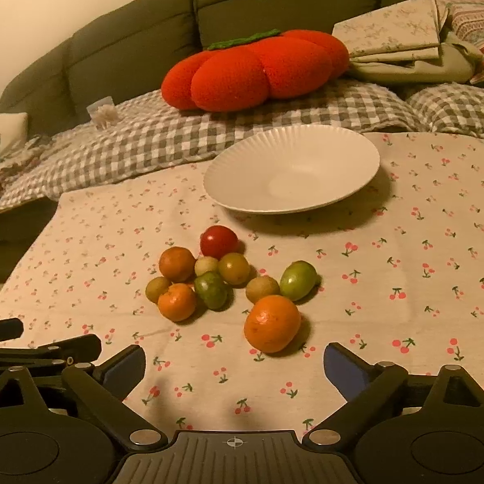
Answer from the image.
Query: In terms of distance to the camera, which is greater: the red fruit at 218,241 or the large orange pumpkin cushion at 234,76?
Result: large orange pumpkin cushion
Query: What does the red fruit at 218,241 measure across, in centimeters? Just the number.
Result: 3.8
